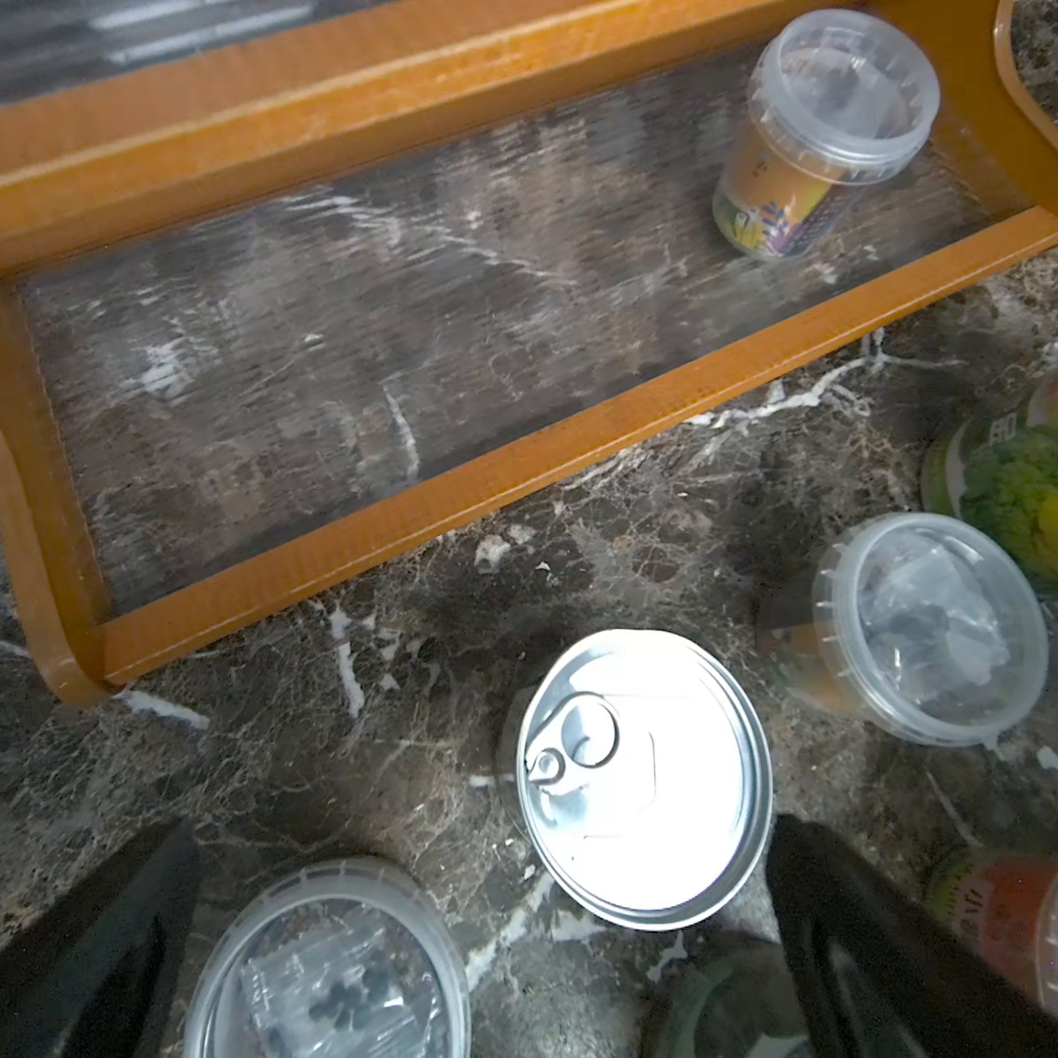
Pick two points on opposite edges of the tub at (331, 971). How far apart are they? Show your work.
Real size ≈ 6.2 cm
Edges: (208, 957), (461, 957)
Size in pixels = 461 - 208 = 253 px
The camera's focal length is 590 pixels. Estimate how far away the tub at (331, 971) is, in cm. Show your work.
Depth = focal length · real size / size in pixels = 590 · 6.2 / 253 = 14.5 cm
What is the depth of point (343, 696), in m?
0.226
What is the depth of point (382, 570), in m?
0.244
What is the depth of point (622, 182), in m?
0.311
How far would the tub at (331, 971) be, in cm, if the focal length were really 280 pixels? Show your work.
Depth = focal length · real size / size in pixels = 280 · 6.2 / 253 = 6.9 cm
